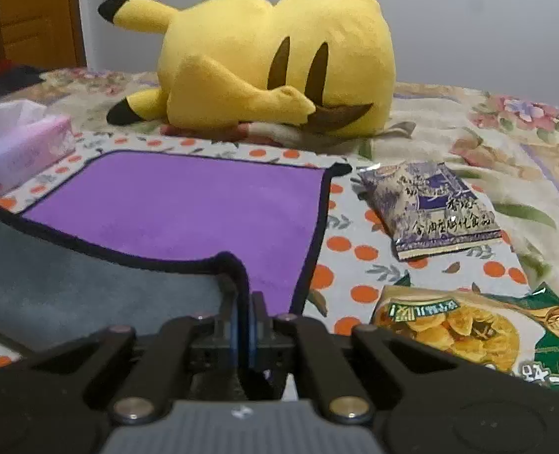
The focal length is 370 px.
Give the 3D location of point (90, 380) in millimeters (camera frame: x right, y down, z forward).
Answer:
(-36, 30, 60)

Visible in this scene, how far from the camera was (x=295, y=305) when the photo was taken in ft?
0.795

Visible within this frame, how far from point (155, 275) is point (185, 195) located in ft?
0.626

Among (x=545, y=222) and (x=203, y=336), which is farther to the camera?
(x=545, y=222)

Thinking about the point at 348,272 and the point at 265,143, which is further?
the point at 265,143

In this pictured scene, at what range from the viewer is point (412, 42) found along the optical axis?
133.5cm

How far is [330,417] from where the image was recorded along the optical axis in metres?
0.056

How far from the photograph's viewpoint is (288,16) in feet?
1.610

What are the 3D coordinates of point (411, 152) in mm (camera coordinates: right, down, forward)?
(196, -108, 510)

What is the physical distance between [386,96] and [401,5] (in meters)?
1.100

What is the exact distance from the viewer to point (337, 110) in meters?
0.493

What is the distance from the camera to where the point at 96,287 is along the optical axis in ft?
0.554

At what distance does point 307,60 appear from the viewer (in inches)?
18.77

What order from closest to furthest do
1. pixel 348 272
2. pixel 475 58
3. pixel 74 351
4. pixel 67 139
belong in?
1. pixel 74 351
2. pixel 348 272
3. pixel 67 139
4. pixel 475 58

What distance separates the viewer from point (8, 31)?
44.78 inches

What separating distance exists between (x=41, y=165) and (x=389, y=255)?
428 millimetres

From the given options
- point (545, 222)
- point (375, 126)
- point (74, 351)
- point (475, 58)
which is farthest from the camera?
point (475, 58)

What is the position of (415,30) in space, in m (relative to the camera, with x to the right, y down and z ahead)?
(0.589, -0.807, 1.302)

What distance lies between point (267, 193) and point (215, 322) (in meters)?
0.266

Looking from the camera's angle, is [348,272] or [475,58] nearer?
[348,272]

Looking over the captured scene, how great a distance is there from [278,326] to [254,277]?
0.162m

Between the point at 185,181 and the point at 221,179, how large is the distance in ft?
0.126

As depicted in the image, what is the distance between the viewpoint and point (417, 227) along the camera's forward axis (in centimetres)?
29.8
